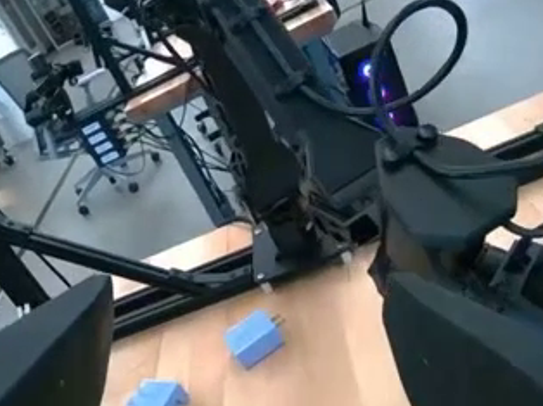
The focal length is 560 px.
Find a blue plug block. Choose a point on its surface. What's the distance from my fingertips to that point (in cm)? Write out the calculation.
Where the fingertips would meet: at (258, 299), depth ≈ 10.9 cm
Blue plug block: at (253, 337), depth ≈ 61.3 cm
Forward = object depth - fingertip depth = 61.3 - 10.9 = 50.4 cm
Right of the fingertips ≈ 4.3 cm
Down from the fingertips ≈ 12.7 cm
Total distance = sqrt(forward^2 + right^2 + down^2) = sqrt(50.4^2 + 4.3^2 + 12.7^2) = 52.2 cm
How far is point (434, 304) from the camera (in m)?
0.089
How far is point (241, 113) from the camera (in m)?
0.583
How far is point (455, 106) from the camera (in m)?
2.644
